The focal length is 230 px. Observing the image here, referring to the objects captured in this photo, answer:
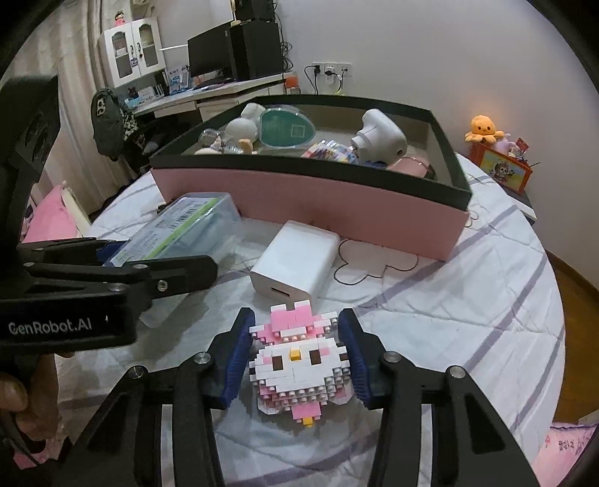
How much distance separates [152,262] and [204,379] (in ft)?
0.178

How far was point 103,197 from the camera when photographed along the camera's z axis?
5.641 feet

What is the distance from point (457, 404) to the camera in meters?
0.047

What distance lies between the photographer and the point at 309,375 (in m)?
0.081

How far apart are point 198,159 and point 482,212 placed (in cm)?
26.6

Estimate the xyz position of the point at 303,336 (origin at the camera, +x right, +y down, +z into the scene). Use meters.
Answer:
(0.004, 0.035, 0.097)

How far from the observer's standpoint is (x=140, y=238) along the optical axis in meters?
0.117

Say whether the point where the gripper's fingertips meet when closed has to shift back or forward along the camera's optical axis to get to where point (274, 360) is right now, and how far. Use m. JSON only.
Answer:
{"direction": "back", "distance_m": 0.041}

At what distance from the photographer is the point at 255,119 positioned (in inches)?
10.26

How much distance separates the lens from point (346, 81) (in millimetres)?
1003

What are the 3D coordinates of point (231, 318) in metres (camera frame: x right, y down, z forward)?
(-0.037, 0.036, 0.129)

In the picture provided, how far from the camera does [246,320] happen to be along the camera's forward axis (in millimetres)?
102

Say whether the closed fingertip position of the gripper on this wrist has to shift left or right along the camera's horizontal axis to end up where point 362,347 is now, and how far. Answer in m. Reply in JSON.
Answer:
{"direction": "right", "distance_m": 0.025}

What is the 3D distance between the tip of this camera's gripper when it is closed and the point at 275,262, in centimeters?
3.5

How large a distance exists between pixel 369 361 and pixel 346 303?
0.058 m

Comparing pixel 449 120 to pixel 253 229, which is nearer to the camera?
pixel 253 229

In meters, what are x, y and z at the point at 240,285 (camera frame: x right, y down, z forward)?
(-0.035, 0.018, 0.145)

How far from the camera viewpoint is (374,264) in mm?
148

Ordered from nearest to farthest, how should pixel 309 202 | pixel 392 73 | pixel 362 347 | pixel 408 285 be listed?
pixel 362 347, pixel 408 285, pixel 309 202, pixel 392 73

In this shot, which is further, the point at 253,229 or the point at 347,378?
the point at 253,229

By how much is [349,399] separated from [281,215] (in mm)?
134

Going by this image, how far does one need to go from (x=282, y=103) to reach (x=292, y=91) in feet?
3.472

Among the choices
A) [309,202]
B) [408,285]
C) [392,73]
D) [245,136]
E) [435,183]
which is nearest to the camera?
[435,183]

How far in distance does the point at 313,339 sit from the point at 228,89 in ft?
3.792

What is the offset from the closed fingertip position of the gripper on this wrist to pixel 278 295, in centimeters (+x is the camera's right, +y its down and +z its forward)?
(-1.0, -1.5, 0.3)

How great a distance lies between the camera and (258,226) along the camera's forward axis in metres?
0.182

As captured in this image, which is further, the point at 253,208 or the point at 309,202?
the point at 253,208
